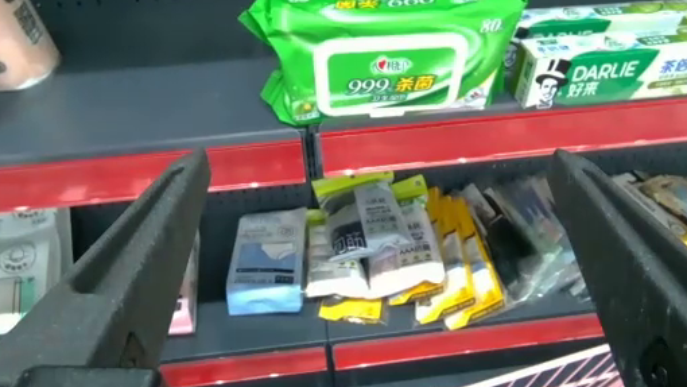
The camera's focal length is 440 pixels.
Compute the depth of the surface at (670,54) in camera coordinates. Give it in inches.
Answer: It's about 15.4in away.
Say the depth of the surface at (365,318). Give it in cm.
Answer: 73.4cm from the camera.
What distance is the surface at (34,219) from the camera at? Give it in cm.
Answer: That's 71.7cm.
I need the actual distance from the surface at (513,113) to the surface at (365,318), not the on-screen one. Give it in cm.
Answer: It comes to 45.3cm.
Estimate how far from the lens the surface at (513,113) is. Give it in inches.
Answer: Close to 15.7in.
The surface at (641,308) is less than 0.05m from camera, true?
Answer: nope
